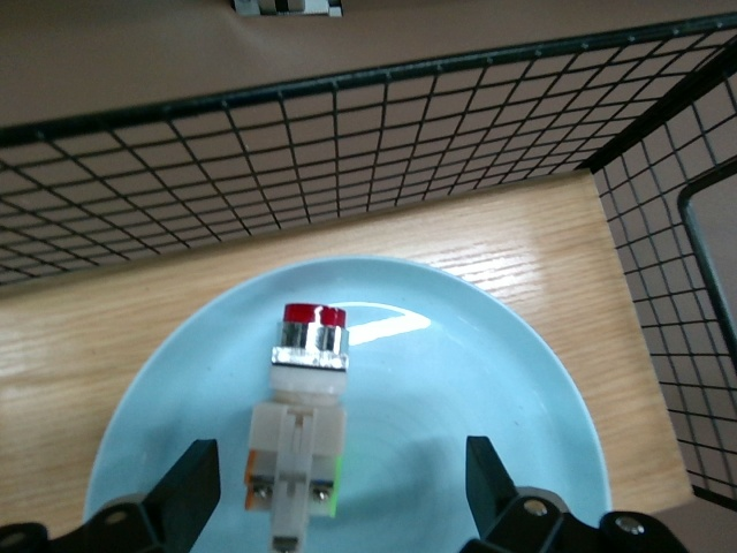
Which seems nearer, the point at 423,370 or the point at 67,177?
the point at 423,370

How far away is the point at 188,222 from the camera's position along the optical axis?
186 millimetres

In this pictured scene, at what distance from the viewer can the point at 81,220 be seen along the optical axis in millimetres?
161

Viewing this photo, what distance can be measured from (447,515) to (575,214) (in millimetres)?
145

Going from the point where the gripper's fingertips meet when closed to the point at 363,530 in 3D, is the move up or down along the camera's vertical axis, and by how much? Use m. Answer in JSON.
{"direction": "down", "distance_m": 0.035}

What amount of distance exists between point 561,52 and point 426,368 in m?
0.123

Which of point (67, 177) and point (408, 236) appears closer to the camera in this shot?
point (408, 236)

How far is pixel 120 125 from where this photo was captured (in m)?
0.100

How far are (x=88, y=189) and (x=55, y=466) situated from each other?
181mm

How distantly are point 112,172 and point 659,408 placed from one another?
0.392 m

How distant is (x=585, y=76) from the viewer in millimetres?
269

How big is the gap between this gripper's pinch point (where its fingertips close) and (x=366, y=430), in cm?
1.9

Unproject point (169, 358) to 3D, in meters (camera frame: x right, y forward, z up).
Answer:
(-0.075, 0.165, -0.029)

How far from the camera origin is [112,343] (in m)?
0.180

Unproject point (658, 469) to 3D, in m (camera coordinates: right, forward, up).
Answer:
(0.126, 0.194, -0.083)

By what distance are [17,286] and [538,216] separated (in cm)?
22.6

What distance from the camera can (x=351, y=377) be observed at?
183 mm

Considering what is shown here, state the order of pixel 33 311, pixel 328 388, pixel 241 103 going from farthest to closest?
1. pixel 33 311
2. pixel 328 388
3. pixel 241 103

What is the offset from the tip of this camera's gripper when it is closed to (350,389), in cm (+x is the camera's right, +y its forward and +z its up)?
(0.2, 1.8, 1.8)

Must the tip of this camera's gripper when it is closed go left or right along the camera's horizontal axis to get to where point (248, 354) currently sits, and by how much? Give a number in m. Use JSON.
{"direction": "left", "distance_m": 0.040}

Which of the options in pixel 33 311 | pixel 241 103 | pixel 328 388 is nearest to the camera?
pixel 241 103

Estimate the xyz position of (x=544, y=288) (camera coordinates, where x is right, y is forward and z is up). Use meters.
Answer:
(0.078, 0.203, -0.003)

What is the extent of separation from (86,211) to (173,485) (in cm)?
9.3

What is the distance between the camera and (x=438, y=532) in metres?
0.176

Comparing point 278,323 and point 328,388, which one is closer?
point 328,388

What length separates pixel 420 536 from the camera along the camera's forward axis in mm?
176

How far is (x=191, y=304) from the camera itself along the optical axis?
0.610ft
